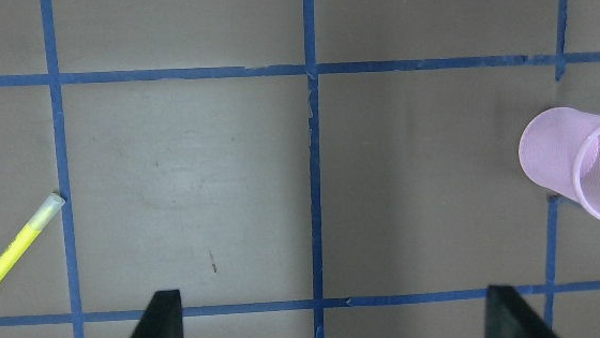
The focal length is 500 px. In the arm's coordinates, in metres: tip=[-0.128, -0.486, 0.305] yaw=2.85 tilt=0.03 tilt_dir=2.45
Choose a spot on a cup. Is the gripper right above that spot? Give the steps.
Cup: at (578, 163)
Where the gripper would land: (297, 138)
Error right in the picture ≈ 0.217 m
Error up in the picture ≈ -0.010 m
Picture right, in the arm's axes = (cos(yaw), sin(yaw)) = (cos(2.85), sin(2.85)) = (-0.958, 0.287)
Picture up, in the arm's axes = (-sin(yaw), cos(yaw)) = (-0.287, -0.958)
Move = error right · picture right + error up · picture up = 0.217 · (-0.958, 0.287) + (-0.010) · (-0.287, -0.958) = (-0.205, 0.072) m
Goal = tip + move = (-0.128, -0.486) + (-0.205, 0.072) = (-0.333, -0.414) m
Distance to move = √((-0.205)² + 0.072²) = 0.217 m
Lined up (within 0.02 m)? 0.217 ≥ 0.02, so no
